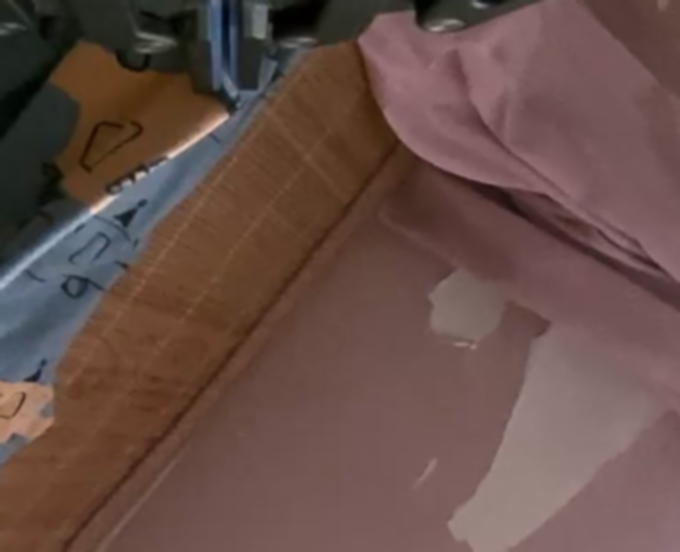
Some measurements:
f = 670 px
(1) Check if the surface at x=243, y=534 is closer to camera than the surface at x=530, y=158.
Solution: Nope
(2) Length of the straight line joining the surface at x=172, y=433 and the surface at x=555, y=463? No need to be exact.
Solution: ~313 mm
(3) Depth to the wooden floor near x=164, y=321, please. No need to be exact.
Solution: ~386 mm
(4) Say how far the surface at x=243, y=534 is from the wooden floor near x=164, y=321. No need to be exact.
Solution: ~271 mm
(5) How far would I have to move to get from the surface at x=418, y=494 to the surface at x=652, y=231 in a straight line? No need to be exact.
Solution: ~283 mm
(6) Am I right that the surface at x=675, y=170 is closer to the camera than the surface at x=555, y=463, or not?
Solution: Yep
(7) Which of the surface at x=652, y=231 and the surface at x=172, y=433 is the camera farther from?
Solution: The surface at x=172, y=433
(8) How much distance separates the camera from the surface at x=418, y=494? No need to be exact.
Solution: ~537 mm
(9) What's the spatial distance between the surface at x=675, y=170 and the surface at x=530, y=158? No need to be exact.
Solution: ~109 mm
